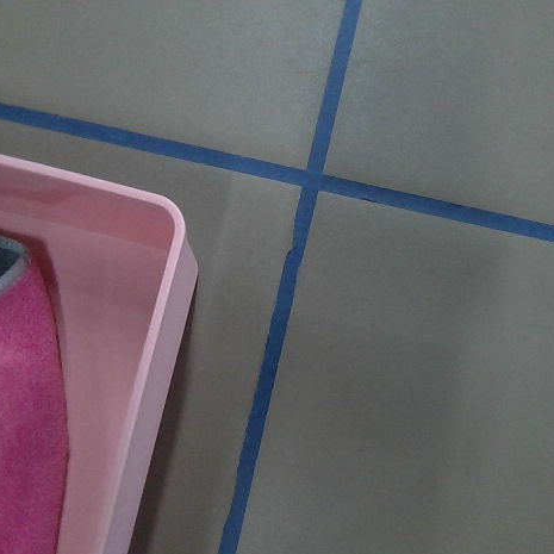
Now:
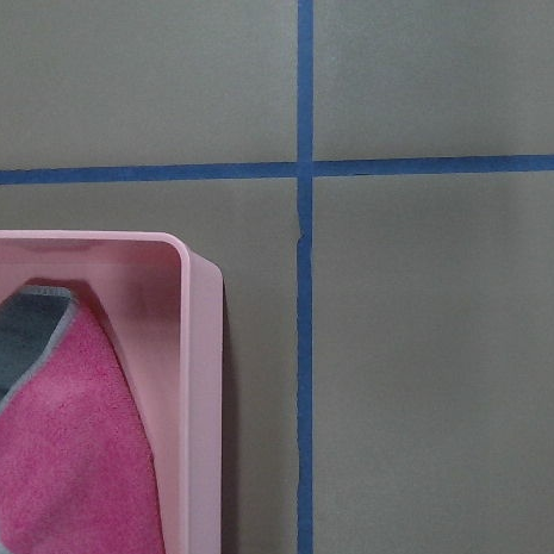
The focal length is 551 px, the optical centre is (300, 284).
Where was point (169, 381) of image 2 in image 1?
[110, 373]
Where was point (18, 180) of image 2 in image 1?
out of view
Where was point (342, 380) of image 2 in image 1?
[302, 411]
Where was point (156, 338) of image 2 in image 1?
[108, 322]
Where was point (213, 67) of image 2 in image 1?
[241, 53]
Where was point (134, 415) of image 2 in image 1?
[59, 402]
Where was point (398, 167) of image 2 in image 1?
[408, 202]
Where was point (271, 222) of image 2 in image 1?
[264, 225]
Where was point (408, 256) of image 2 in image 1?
[398, 295]
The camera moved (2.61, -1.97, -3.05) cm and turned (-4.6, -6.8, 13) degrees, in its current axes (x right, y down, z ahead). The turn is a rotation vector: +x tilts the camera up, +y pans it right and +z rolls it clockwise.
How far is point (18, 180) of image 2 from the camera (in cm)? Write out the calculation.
In image 1: out of view, so can't triangulate
Depth ≈ 38.1 cm
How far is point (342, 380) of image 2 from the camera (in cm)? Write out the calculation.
In image 1: (302, 411)
Lens distortion: small
With the camera's turn undone = (302, 411) rotated by (4.6, 6.8, -13) degrees = (390, 355)
Disparity in x = 390 - 342 = 48 px
Pixels from centre = 390 - 300 = 90 px
Depth = (focal length × move right - pixels from centre × move ahead) / disparity = (551 × 2.61 - 90 × (-3.05)) / 48 = (1438.11 - (-274.5)) / 48 = 1712.61 / 48 = 35.7 cm
